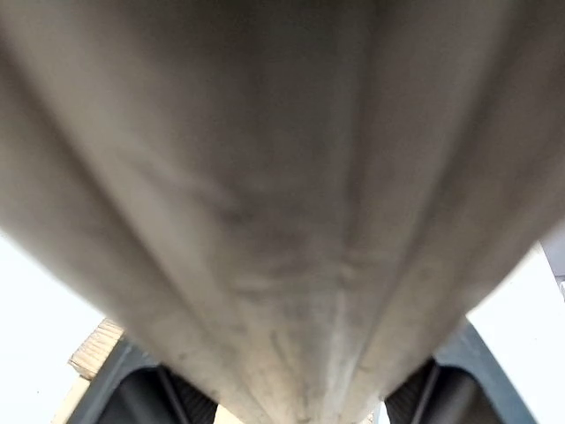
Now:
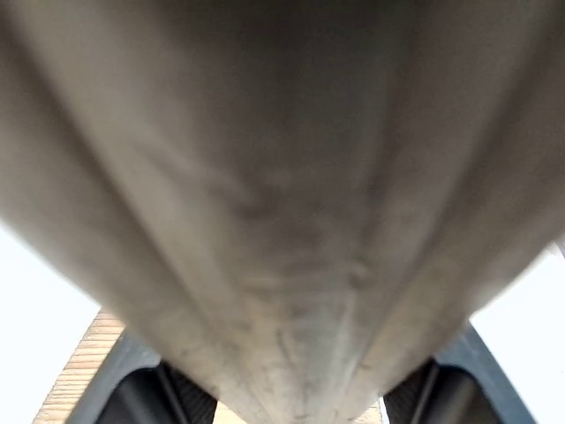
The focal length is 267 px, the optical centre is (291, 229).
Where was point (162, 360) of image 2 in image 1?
on the gripper
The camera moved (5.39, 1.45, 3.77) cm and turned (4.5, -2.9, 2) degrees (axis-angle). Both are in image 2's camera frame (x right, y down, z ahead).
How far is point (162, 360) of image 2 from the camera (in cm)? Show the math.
Match in image 1: it moves with the camera, so can't triangulate
Estimated depth ≈ 4.7 cm
